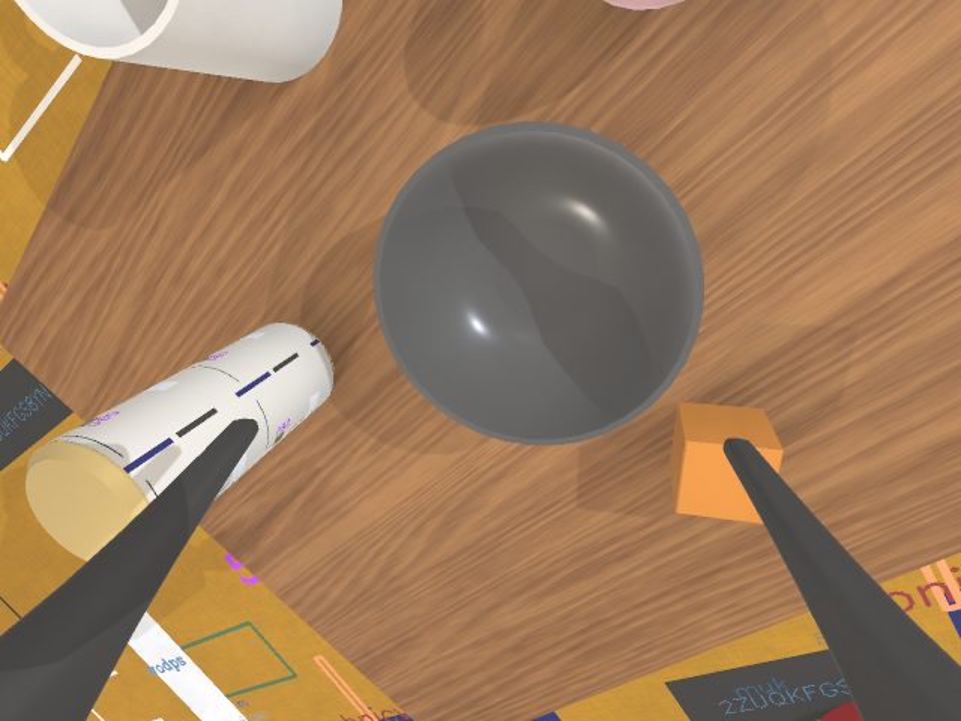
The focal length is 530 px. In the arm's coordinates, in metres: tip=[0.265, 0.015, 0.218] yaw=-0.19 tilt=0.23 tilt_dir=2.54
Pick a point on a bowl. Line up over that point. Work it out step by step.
Bowl: pixel (538, 283)
Where the gripper would land: (563, 268)
Gap right in the image ≈ -0.011 m
Gap up in the image ≈ -0.008 m
Image right, in the arm's axes = (cos(yaw), sin(yaw)) = (cos(-0.19), sin(-0.19)) = (0.982, -0.189)
Image up, in the arm's axes = (-sin(yaw), cos(yaw)) = (0.189, 0.982)
Move = gap right × image right + gap up × image up = -0.011 × (0.982, -0.189) + (-0.008) × (0.189, 0.982) = (-0.012, -0.006) m
New position = tip + move = (0.265, 0.015) + (-0.012, -0.006) = (0.253, 0.009) m
Length of the move = √((-0.012)² + (-0.006)²) = 0.013 m
Lined up before the move (within 0.02 m)? 0.013 < 0.02, so yes
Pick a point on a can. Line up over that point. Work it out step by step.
Can: pixel (171, 430)
Where the gripper would land: (563, 268)
Gap right in the image ≈ -0.130 m
Gap up in the image ≈ -0.048 m
Image right, in the arm's axes = (cos(yaw), sin(yaw)) = (cos(-0.19), sin(-0.19)) = (0.982, -0.189)
Image up, in the arm's axes = (-sin(yaw), cos(yaw)) = (0.189, 0.982)
Move = gap right × image right + gap up × image up = -0.130 × (0.982, -0.189) + (-0.048) × (0.189, 0.982) = (-0.137, -0.023) m
New position = tip + move = (0.265, 0.015) + (-0.137, -0.023) = (0.128, -0.008) m
Length of the move = √((-0.137)² + (-0.023)²) = 0.139 m
Lined up before the move (within 0.02 m)? 0.139 ≥ 0.02, so no
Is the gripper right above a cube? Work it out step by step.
Cube: pixel (707, 464)
Where the gripper would land: (563, 268)
Gap right in the image ≈ 0.071 m
Gap up in the image ≈ -0.071 m
Image right, in the arm's axes = (cos(yaw), sin(yaw)) = (cos(-0.19), sin(-0.19)) = (0.982, -0.189)
Image up, in the arm's axes = (-sin(yaw), cos(yaw)) = (0.189, 0.982)
Move = gap right × image right + gap up × image up = 0.071 × (0.982, -0.189) + (-0.071) × (0.189, 0.982) = (0.056, -0.083) m
New position = tip + move = (0.265, 0.015) + (0.056, -0.083) = (0.321, -0.068) m
Length of the move = √(0.056² + (-0.083)²) = 0.100 m
Lined up (within 0.02 m)? 0.100 ≥ 0.02, so no
